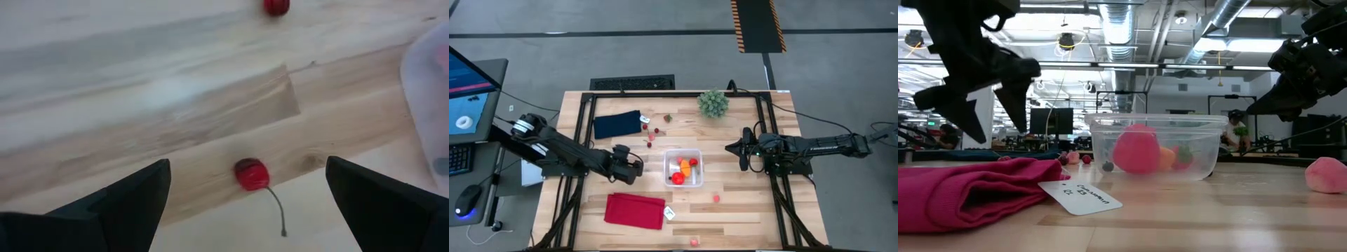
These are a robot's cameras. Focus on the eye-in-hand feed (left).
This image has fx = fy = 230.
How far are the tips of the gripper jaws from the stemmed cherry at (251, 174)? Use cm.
3.7

